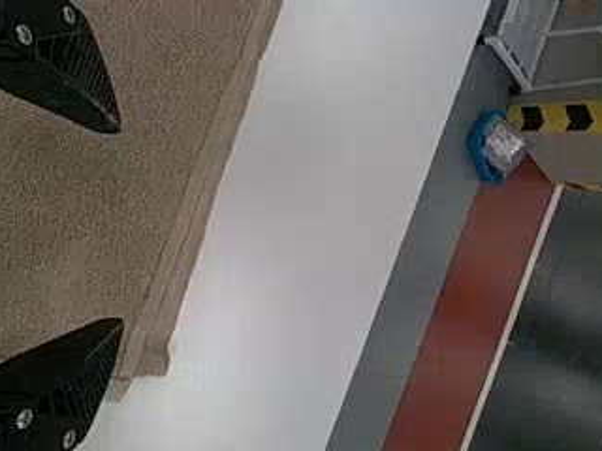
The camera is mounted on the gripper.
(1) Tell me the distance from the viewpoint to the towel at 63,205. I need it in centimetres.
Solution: The distance between the lens and the towel at 63,205 is 18.4 centimetres.
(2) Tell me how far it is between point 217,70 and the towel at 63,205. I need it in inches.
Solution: Measured in 3D, the distance from point 217,70 to the towel at 63,205 is 4.2 inches.
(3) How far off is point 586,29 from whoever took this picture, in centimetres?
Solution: Along the camera's viewing axis, point 586,29 is 149.4 centimetres out.
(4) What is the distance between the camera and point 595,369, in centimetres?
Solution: In camera coordinates, point 595,369 has a depth of 392.7 centimetres.
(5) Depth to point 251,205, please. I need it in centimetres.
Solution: Point 251,205 lies at roughly 26.4 centimetres from the camera.
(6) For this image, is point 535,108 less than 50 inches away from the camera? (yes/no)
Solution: No.
